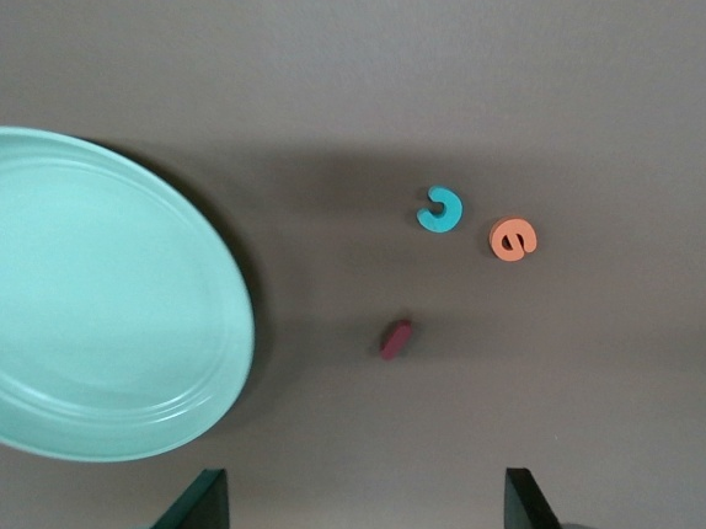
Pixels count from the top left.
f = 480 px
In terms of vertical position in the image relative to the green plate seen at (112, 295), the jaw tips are further down.
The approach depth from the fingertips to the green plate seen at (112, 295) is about 5 in.
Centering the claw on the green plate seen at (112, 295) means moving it 6 in to the left and 2 in up.
